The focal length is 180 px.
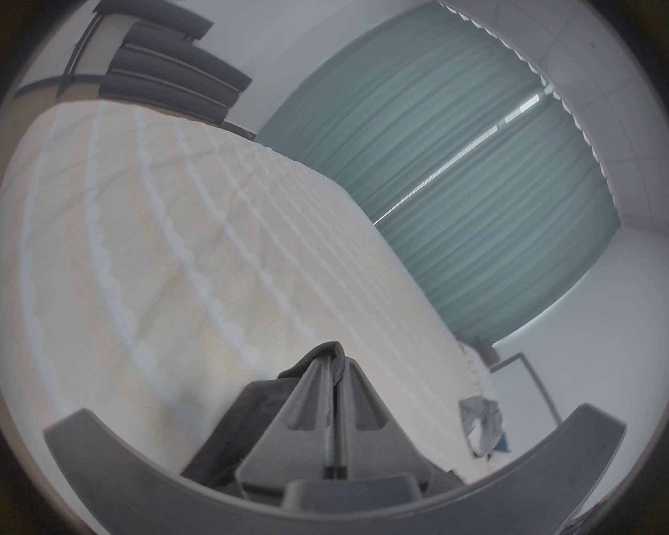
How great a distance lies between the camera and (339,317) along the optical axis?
0.956ft

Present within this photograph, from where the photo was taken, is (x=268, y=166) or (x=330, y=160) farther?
(x=330, y=160)

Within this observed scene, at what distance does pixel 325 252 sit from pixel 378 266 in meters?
0.323

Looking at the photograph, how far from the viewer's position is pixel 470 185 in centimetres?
116.3

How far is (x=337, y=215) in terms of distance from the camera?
2.142 ft

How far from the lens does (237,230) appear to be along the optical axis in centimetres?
22.7

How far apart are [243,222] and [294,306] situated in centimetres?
14.4

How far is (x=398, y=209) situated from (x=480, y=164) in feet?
2.636

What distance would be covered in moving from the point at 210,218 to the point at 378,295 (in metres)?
0.423

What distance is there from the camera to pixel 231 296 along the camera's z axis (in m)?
0.170

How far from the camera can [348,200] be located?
3.584ft

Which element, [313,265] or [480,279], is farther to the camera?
[480,279]

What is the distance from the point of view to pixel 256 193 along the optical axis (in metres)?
0.314

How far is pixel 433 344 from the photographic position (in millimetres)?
648

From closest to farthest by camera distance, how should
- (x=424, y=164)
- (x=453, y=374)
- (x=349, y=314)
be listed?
(x=349, y=314), (x=453, y=374), (x=424, y=164)

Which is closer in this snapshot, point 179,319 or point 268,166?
point 179,319

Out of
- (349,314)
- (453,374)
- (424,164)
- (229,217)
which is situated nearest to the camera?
(229,217)

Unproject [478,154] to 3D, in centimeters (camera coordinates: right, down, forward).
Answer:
(117.2, -91.5, 106.1)

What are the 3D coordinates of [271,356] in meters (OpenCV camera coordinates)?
(-0.062, 0.088, 0.166)

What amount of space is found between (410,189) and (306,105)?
133.1 centimetres

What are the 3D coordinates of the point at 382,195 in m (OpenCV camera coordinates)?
(0.409, -0.615, 1.446)

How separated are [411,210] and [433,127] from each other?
2.453ft

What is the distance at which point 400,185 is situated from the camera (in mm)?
1373
